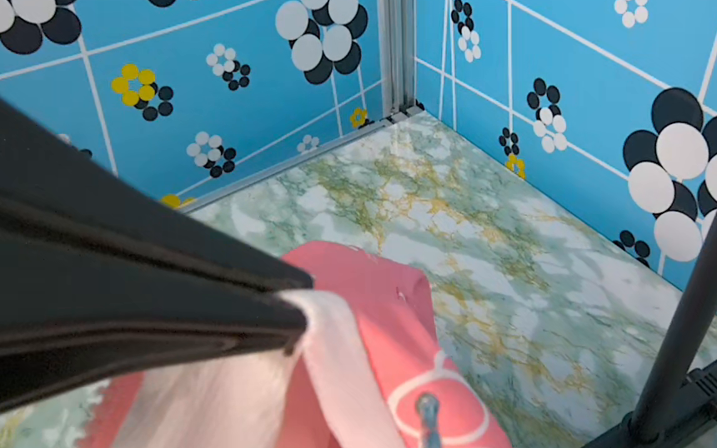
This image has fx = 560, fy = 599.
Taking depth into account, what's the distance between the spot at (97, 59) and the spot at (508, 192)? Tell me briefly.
About 49.9 cm, straight-line.
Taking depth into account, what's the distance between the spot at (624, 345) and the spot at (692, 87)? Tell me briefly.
About 24.0 cm, straight-line.
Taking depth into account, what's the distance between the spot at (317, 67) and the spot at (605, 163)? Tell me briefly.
About 41.4 cm, straight-line.
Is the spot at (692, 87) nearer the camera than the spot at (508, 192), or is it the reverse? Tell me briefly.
The spot at (692, 87), it seems.
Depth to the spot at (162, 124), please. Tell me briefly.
Depth: 73.6 cm.
